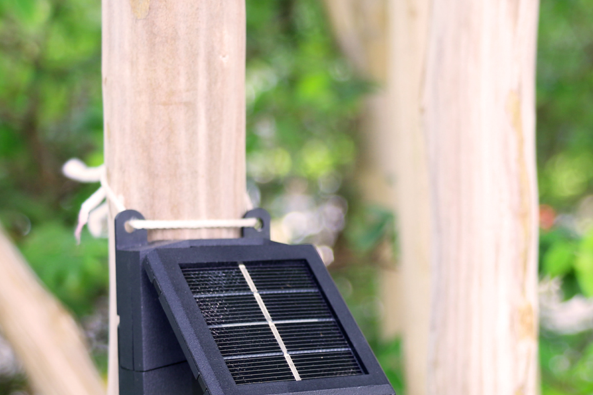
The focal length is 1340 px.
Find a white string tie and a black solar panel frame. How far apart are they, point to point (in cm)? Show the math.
White string tie: at (113, 201), depth ≈ 45.4 cm
Black solar panel frame: at (214, 358), depth ≈ 41.8 cm
Difference in the image plane ≈ 6.5 cm
Depth difference = 45.4 - 41.8 = 3.6 cm
Distance = √(difference in the image plane² + depth difference²) = √(6.5² + 3.6²) = 7.4 cm
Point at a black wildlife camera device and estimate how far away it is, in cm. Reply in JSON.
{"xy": [223, 393], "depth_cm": 41.1}
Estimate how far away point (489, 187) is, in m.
0.51
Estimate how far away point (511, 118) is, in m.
0.51
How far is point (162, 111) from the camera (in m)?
0.45
